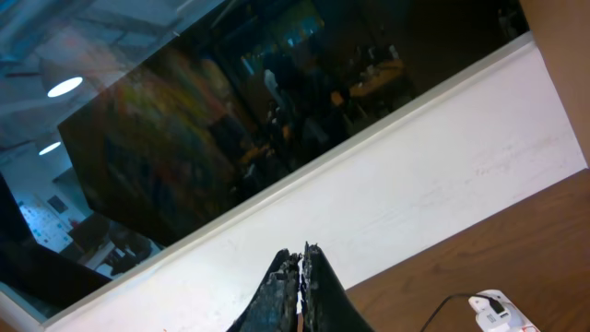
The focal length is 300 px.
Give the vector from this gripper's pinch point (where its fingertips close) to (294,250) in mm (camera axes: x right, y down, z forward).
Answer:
(6, 203, 734)

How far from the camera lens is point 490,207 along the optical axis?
79.1 cm

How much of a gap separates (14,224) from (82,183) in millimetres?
266

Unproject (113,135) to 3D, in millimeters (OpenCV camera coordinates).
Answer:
(-486, -80, 810)

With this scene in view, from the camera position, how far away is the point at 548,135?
72.5cm

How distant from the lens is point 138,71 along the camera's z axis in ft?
2.520

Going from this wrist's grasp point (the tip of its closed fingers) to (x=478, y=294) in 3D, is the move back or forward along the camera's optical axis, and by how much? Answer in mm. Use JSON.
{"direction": "forward", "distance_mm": 522}

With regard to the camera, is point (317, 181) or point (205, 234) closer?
point (317, 181)

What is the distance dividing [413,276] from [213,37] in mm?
802

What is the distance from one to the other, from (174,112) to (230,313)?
61.2 centimetres

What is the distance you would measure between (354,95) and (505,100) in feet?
1.149

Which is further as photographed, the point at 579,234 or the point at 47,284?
the point at 47,284

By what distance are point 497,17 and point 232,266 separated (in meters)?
0.929

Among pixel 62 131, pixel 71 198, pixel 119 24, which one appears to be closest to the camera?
pixel 119 24

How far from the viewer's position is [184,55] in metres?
0.762

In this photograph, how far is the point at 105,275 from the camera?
3.051 ft

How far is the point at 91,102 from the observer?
785mm

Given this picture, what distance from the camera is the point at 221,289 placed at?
2.861 feet

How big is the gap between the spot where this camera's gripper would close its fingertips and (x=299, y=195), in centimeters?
67.6

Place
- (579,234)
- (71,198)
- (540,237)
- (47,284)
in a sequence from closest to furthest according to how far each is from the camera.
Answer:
(579,234) → (540,237) → (71,198) → (47,284)

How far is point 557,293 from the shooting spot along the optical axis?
56.6 centimetres

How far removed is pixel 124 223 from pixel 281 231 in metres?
0.473

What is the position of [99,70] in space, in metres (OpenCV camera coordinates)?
(-0.498, -0.242, 0.764)

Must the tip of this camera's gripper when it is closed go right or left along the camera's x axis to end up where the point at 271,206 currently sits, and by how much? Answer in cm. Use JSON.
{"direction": "left", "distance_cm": 5.4}

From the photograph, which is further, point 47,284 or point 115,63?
point 47,284

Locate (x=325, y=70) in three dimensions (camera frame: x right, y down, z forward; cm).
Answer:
(8.7, -24.3, 77.5)

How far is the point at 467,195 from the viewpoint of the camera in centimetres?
77.6
